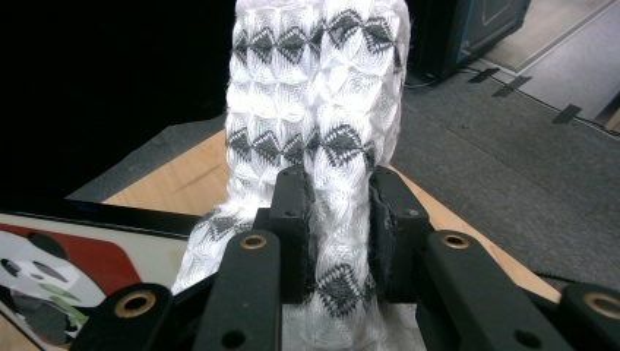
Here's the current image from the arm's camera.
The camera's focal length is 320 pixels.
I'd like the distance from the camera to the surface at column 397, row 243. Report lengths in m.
about 0.076 meters

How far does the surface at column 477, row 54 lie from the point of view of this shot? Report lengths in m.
about 1.565 meters

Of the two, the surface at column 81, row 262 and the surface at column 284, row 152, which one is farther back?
the surface at column 81, row 262

